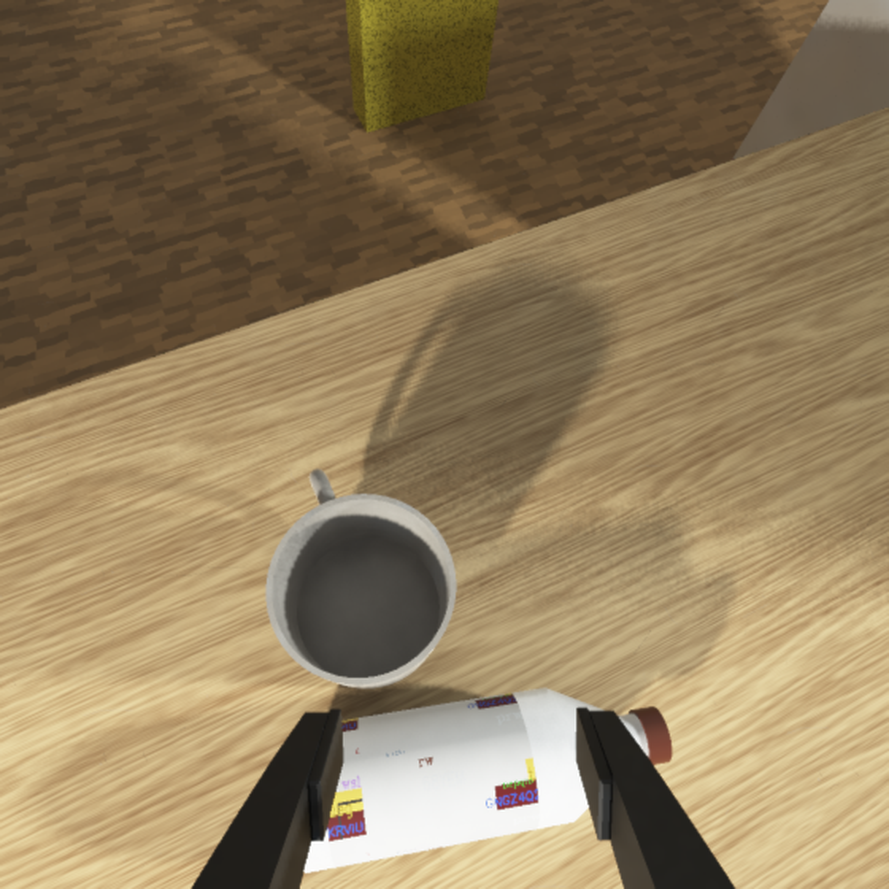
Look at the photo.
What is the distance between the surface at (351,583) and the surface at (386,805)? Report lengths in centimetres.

13.7

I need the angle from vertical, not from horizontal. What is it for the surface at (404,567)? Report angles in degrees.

90

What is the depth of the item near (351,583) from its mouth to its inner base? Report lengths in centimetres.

8.5

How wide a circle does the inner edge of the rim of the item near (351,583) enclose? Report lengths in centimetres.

9.2

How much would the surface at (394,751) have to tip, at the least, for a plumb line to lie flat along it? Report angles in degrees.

62

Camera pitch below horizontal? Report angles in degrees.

67

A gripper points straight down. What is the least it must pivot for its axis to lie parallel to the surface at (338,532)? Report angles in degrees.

1

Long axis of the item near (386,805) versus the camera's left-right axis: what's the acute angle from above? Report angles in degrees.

9

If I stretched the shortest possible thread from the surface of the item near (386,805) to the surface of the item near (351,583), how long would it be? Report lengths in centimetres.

1.5

